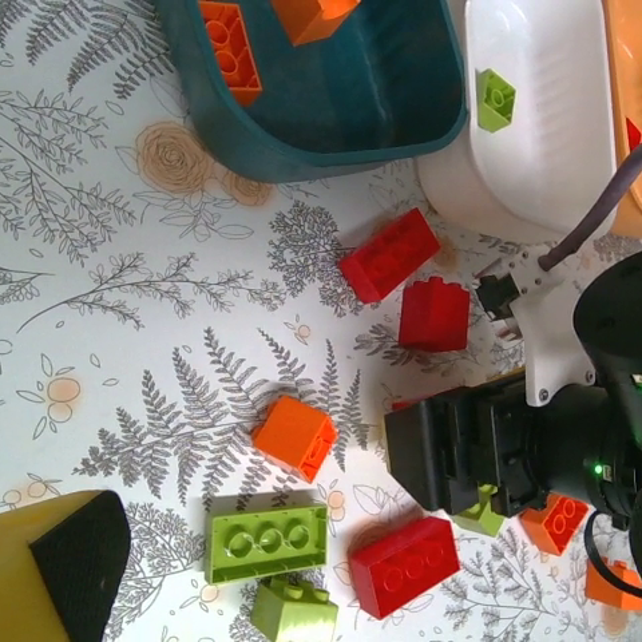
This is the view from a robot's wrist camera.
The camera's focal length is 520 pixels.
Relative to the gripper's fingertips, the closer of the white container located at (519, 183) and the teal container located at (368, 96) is the teal container.
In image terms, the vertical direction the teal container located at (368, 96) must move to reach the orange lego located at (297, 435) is down.
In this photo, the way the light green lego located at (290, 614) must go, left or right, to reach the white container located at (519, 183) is right.
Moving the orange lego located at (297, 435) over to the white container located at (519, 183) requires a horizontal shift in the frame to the right.
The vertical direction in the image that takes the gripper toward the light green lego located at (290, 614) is down.
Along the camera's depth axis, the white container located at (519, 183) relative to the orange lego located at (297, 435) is farther.
